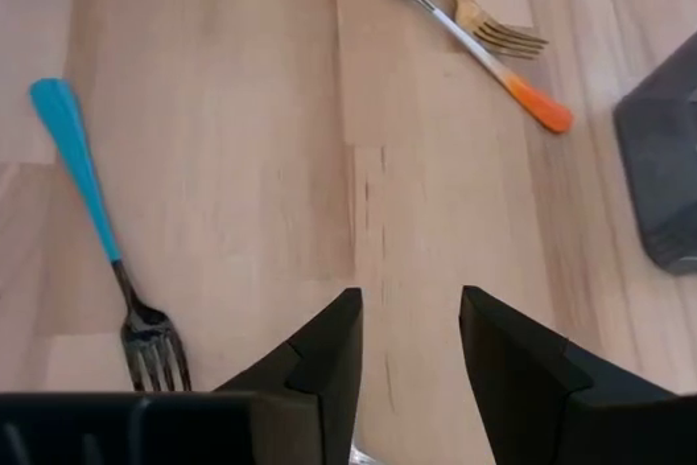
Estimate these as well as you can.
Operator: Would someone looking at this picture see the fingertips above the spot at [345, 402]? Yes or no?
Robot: yes
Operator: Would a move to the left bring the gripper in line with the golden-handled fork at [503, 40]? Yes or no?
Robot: no
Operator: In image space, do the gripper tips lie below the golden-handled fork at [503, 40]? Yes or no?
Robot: yes
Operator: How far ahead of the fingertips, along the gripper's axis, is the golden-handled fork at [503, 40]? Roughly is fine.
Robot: 21cm
